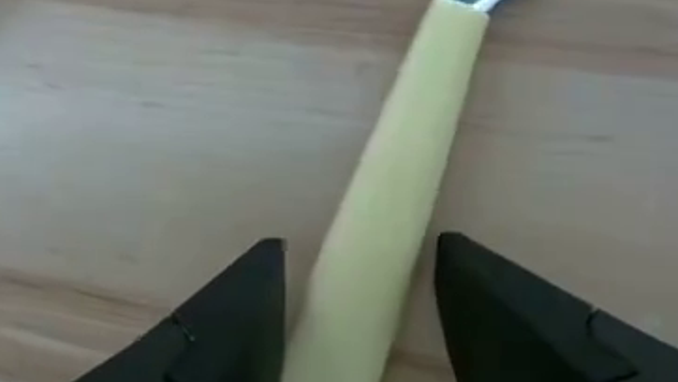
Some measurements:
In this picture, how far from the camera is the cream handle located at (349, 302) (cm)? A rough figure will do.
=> 9cm
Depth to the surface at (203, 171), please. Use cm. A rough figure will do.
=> 10cm
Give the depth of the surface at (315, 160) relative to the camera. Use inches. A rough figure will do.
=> 4in
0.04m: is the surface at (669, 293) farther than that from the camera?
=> Yes
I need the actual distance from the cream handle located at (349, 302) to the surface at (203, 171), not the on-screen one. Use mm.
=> 30mm
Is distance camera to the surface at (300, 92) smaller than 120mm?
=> Yes
